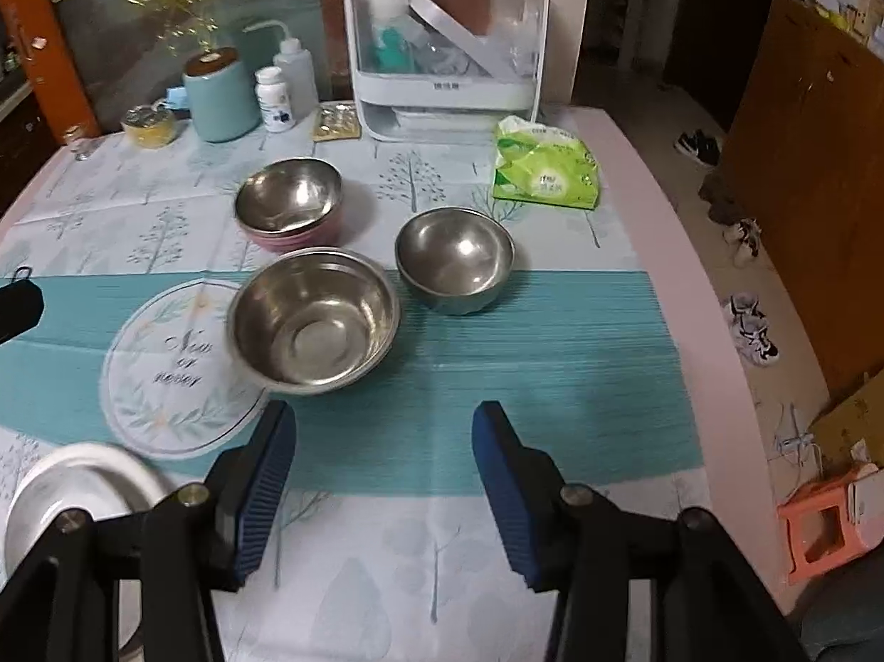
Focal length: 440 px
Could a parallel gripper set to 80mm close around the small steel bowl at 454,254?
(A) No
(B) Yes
(A) No

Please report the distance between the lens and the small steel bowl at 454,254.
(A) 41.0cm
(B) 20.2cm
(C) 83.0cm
(A) 41.0cm

